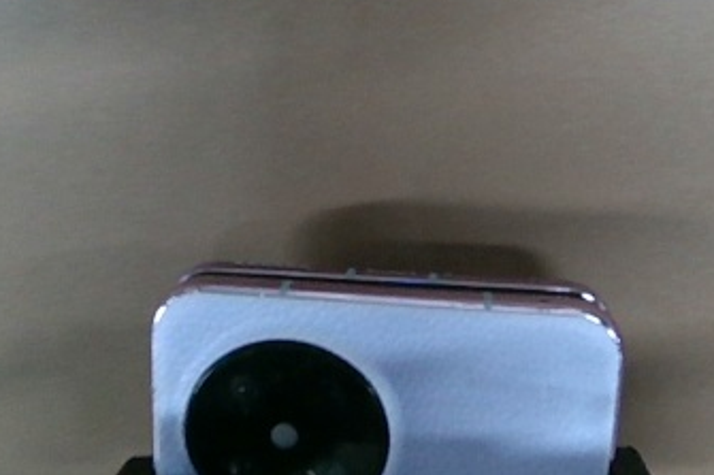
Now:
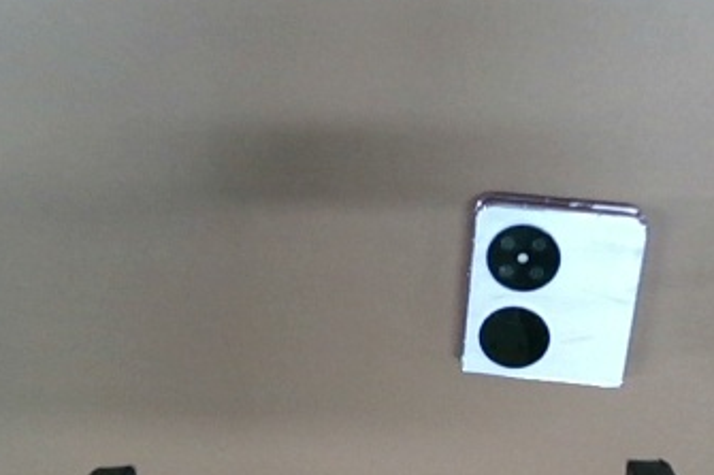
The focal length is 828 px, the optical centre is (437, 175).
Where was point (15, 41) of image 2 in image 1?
out of view
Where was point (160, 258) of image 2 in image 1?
out of view
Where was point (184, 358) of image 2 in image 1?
out of view
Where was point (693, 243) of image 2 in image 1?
out of view
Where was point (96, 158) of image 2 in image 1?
out of view
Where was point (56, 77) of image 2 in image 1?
out of view
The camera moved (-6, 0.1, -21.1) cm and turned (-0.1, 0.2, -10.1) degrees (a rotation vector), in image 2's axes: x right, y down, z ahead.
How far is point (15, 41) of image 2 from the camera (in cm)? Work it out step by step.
Match in image 1: out of view, so can't triangulate
Depth ~ 36.5 cm
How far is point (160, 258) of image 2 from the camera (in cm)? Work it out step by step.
Match in image 1: out of view, so can't triangulate
Depth ~ 39.4 cm
